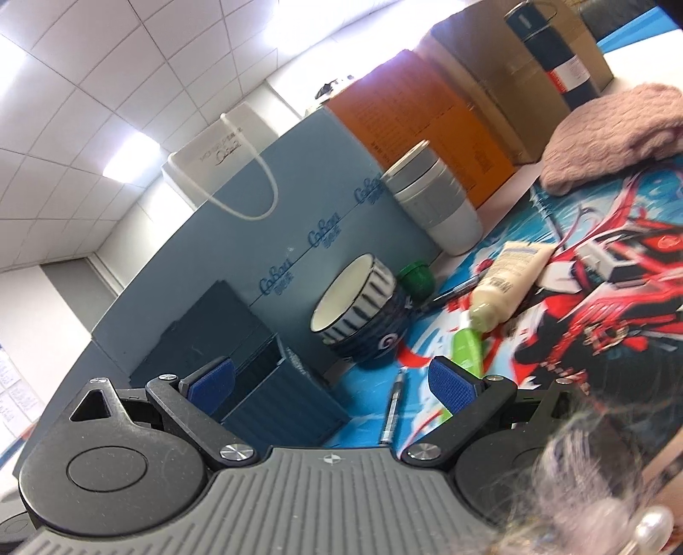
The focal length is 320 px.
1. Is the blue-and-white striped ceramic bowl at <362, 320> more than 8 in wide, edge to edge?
no
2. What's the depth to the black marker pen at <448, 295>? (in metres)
0.331
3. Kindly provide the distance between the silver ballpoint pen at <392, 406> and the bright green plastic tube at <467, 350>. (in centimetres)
8.1
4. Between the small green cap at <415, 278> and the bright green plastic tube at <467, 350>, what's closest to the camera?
bright green plastic tube
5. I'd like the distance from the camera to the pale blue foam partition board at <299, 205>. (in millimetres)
401
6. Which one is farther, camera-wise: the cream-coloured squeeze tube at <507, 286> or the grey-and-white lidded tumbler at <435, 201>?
grey-and-white lidded tumbler
